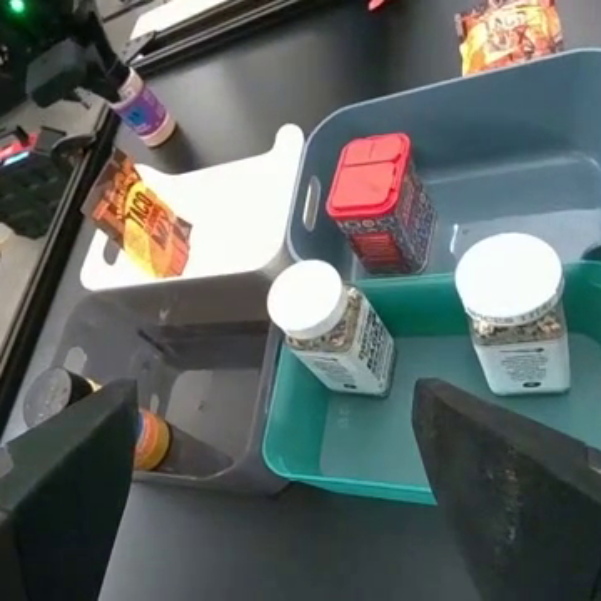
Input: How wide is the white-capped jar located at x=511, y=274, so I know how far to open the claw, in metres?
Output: Around 0.042 m
